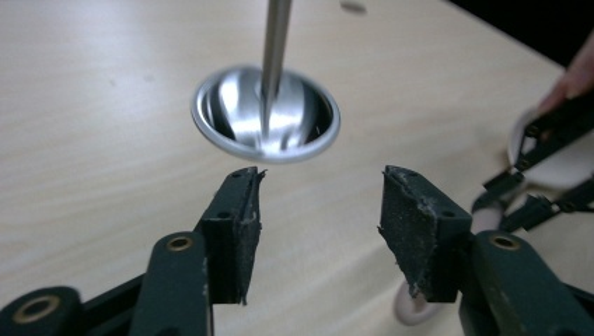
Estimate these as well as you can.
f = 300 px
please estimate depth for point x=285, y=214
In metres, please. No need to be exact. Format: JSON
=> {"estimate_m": 0.22}
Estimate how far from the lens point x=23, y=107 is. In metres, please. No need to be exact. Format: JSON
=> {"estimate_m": 0.24}
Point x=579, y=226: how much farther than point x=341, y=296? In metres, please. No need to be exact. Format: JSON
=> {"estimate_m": 0.08}
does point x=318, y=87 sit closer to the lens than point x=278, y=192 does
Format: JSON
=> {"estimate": false}
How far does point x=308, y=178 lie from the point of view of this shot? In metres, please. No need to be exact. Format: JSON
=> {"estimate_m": 0.25}
